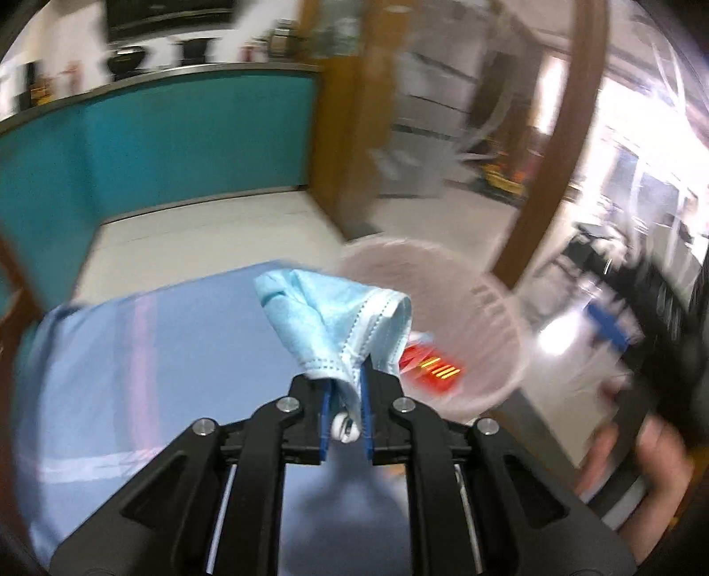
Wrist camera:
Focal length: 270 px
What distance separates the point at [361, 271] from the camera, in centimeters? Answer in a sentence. The estimated depth of the point at [361, 271] from the camera is 38.3 centimeters.
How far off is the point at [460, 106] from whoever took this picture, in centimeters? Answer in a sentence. The distance from the camera to the point at [460, 106] is 54.1 centimeters.
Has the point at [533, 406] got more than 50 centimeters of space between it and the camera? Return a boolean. True
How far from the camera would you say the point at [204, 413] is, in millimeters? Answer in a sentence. The depth of the point at [204, 413] is 222 millimeters.
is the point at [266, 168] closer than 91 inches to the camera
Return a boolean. True
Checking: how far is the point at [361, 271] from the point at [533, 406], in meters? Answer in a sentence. distance from the point at [361, 271] to the point at [533, 406] is roughly 0.730 meters
